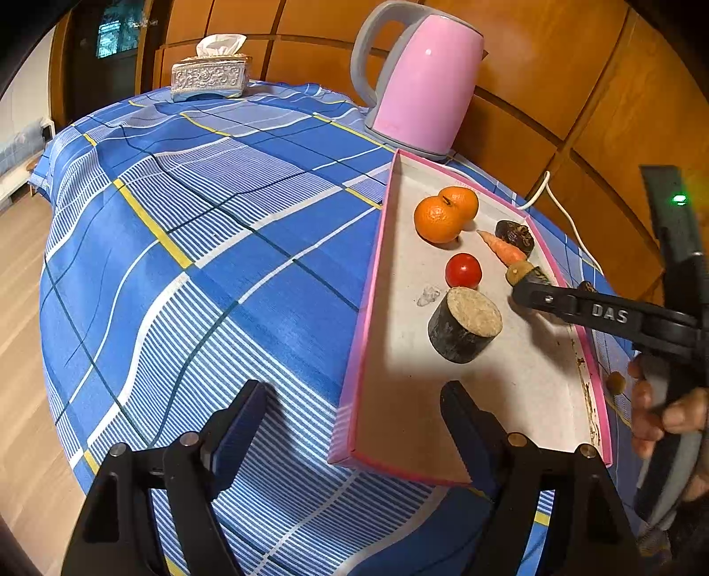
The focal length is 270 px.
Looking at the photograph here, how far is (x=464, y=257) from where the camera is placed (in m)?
0.17

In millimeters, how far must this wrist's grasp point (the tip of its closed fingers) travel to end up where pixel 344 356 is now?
12

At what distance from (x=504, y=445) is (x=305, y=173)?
256mm

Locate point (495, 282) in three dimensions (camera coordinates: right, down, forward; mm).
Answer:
(122, -22, 208)

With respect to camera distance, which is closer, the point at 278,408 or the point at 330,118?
the point at 278,408

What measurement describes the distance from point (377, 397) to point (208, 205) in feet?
0.57

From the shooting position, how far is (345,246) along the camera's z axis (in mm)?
180

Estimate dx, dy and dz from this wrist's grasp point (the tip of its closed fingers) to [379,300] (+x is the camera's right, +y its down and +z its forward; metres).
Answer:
(0.016, -0.040, 0.025)

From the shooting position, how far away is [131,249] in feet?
0.44

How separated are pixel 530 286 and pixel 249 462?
0.679 ft

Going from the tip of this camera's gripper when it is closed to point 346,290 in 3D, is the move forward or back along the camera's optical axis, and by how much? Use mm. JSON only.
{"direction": "forward", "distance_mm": 26}

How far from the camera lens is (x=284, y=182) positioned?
0.21 meters

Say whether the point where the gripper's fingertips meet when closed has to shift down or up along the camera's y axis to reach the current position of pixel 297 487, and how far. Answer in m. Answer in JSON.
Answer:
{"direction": "down", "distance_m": 0.043}

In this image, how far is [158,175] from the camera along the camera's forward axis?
0.18 m

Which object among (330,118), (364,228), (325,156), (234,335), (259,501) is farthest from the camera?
(330,118)

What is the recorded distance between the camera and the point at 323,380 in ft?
0.40

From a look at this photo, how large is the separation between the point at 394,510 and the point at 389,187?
0.20 m

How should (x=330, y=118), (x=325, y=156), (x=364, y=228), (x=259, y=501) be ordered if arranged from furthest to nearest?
(x=330, y=118), (x=325, y=156), (x=364, y=228), (x=259, y=501)

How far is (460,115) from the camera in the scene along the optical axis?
1.011 ft

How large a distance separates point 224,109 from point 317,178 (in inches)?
12.40

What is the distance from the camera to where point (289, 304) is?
0.458 feet

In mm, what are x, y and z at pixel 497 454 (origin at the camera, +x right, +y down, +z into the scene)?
(44, 44, 65)

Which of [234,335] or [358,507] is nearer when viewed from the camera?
[358,507]

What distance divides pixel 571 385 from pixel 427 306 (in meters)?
0.14

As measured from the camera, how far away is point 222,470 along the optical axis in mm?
64

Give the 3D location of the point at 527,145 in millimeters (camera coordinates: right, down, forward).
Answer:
(342, -317, 378)
